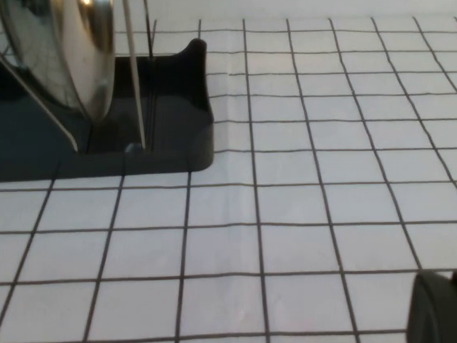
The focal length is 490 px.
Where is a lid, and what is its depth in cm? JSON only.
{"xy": [73, 34], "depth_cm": 29.6}
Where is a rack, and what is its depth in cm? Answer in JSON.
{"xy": [179, 124], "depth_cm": 41.4}
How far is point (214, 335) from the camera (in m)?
0.270
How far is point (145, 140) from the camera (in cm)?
35.5
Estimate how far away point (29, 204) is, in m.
0.342
